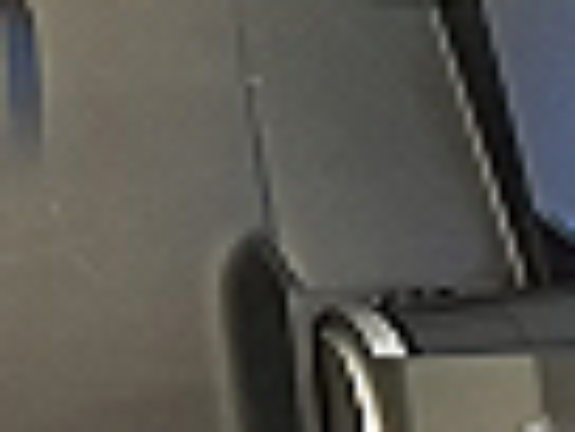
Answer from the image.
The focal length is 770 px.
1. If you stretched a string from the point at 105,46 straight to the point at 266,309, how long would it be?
They're about 18.7 centimeters apart.
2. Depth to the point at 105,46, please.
Roughly 46.4 centimeters.
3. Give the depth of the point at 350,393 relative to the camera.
Around 36.6 centimeters.
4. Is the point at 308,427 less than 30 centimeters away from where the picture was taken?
no
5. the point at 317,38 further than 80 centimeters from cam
no
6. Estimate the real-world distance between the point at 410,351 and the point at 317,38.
28.3 centimeters
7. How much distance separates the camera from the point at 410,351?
Estimated at 36.2 centimeters.
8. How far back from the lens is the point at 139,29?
Approximately 47.3 centimeters.
